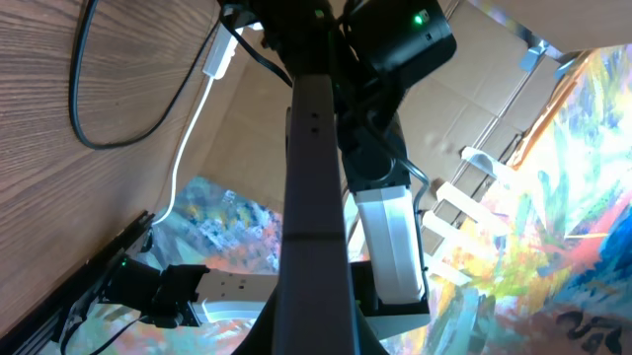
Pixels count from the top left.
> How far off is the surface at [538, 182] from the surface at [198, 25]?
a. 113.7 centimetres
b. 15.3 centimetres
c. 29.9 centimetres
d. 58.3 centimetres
a
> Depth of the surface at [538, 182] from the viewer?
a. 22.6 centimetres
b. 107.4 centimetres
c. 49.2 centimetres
b
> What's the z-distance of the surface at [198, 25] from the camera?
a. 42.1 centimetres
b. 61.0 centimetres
a
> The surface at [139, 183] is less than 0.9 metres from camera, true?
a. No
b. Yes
b
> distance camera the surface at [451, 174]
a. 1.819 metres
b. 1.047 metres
b
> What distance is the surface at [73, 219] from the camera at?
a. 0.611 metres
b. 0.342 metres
b
